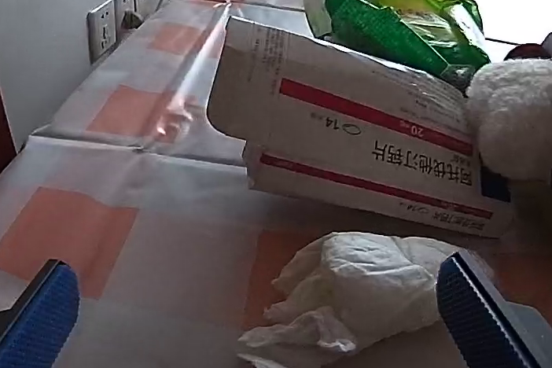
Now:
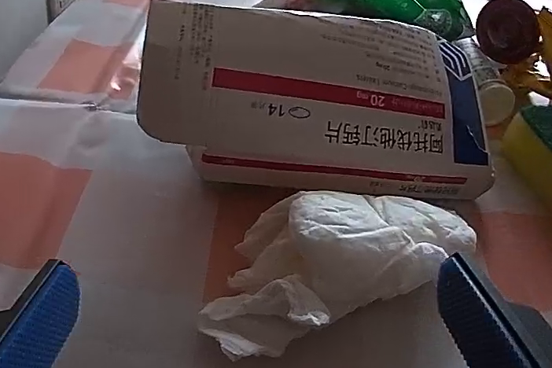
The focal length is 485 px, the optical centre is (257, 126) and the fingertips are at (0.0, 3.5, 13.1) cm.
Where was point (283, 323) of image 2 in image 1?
[314, 351]
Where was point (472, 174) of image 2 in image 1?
[497, 209]
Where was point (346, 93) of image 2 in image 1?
[391, 120]
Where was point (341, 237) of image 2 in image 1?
[368, 274]
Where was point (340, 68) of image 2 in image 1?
[385, 98]
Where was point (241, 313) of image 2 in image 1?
[275, 341]
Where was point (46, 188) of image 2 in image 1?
[94, 224]
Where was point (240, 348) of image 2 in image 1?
out of view
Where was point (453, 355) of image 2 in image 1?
[461, 367]
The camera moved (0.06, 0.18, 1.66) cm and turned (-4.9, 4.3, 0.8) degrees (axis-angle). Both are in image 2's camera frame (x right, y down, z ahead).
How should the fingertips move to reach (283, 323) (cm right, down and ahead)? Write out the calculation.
Match in image 1: (314, 351)
Lens distortion: too large to triangulate
Depth by eye ≈ 14.0 cm
Right of the camera ≈ 0.8 cm
Down from the camera ≈ 6.0 cm
From the fingertips = (right, down, depth) - fingertips = (0.8, 6.0, 14.0) - (0.0, 3.5, 13.1) = (0.8, 2.5, 0.9) cm
Between the fingers? no
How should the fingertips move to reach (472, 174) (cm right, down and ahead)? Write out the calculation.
Match in image 1: (497, 209)
Lens distortion: too large to triangulate
Depth by eye ≈ 19.9 cm
Right of the camera ≈ 9.6 cm
Down from the camera ≈ 2.1 cm
From the fingertips = (right, down, depth) - fingertips = (9.6, 2.1, 19.9) - (0.0, 3.5, 13.1) = (9.6, -1.4, 6.8) cm
Between the fingers? no
